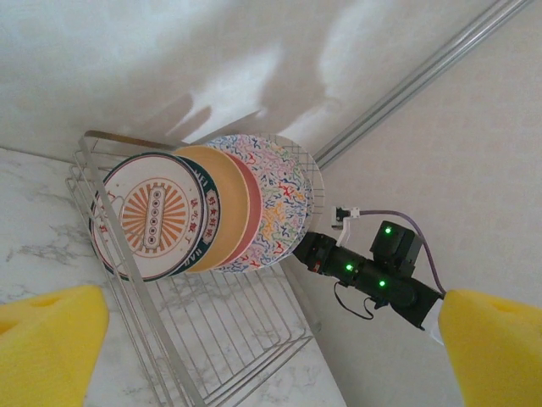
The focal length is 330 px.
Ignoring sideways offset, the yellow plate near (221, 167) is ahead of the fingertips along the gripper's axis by 39.2 centimeters.
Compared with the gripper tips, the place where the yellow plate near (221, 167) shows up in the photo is higher.
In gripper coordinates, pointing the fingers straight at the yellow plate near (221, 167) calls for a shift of 8.1 centimeters to the left and 12.9 centimeters down.
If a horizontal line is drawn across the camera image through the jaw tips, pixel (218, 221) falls above it.
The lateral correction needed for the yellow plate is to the left.
